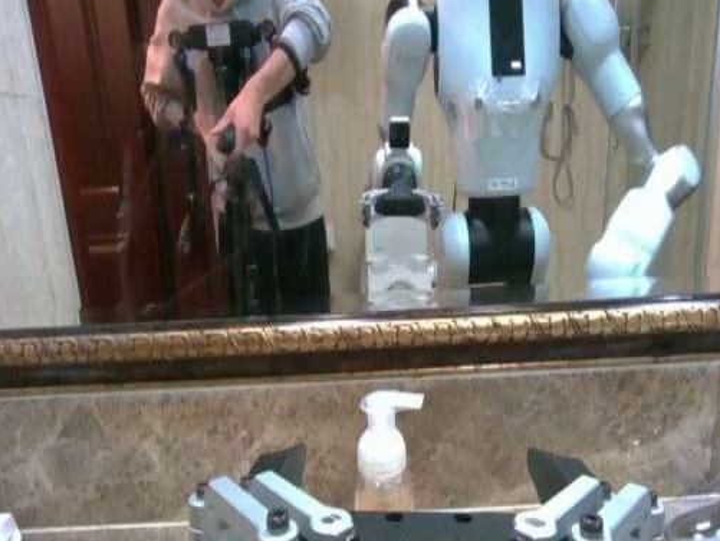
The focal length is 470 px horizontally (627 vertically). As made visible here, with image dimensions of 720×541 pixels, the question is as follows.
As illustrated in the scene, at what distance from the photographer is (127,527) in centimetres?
47.6

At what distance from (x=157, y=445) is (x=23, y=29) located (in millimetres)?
823

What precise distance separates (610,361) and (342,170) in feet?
7.24

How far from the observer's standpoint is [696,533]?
37.6 cm

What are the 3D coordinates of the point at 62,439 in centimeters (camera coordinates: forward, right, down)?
(46.5, -28.4, 12.2)

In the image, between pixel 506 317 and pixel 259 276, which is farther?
pixel 259 276

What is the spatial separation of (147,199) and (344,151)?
111.2cm

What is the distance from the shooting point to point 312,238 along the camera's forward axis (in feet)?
4.65

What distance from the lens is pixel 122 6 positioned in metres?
1.58

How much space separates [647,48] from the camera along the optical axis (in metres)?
2.08

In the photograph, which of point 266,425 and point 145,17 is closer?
point 266,425

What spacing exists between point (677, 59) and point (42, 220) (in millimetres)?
2182

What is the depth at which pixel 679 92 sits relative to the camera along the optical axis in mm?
1856

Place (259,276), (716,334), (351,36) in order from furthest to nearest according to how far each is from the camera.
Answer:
(351,36), (259,276), (716,334)

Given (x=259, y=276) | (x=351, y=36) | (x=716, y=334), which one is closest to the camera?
(x=716, y=334)

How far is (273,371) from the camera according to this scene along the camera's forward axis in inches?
17.29

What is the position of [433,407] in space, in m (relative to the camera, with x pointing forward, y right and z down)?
(0.435, 0.069, 0.097)

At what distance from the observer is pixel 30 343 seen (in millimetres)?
443

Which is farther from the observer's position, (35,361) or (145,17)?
(145,17)

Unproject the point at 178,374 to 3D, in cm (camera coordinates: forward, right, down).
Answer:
(44.4, -16.6, 7.3)

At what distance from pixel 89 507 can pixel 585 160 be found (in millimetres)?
2406

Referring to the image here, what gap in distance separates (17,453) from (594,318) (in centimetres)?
55.2

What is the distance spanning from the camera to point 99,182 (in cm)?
167.0
